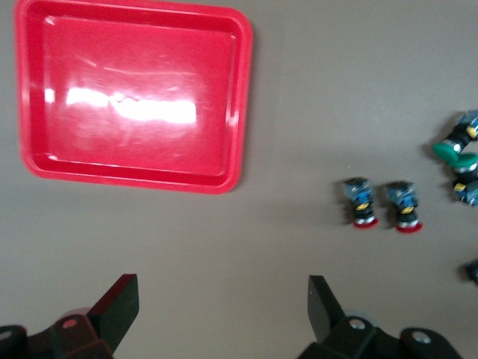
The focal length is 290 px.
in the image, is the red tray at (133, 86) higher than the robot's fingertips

yes

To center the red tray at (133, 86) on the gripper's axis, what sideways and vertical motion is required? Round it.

left 16 centimeters, up 18 centimeters

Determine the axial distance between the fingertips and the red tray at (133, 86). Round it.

around 29 centimeters

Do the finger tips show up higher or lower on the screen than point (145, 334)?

higher

